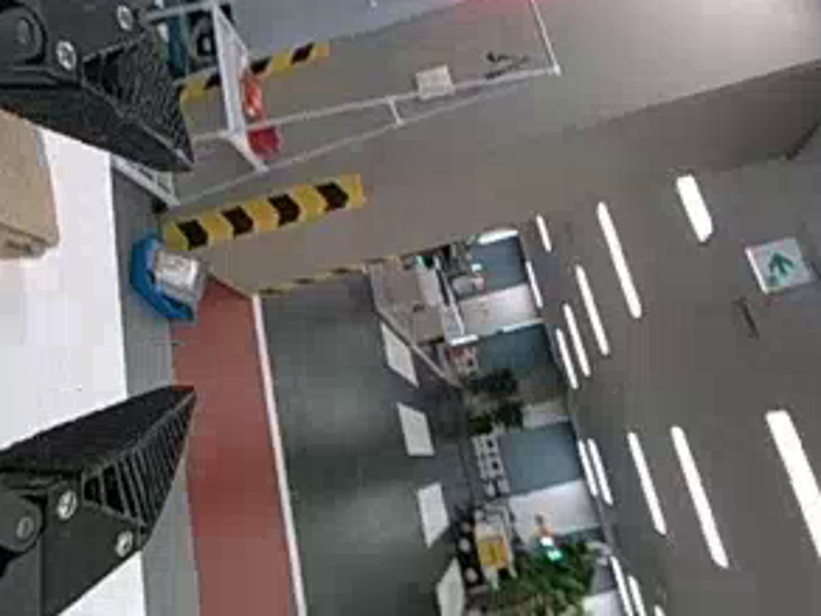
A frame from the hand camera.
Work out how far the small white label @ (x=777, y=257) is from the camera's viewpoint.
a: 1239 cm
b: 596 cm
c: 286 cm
c
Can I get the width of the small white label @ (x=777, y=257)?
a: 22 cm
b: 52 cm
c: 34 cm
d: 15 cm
a
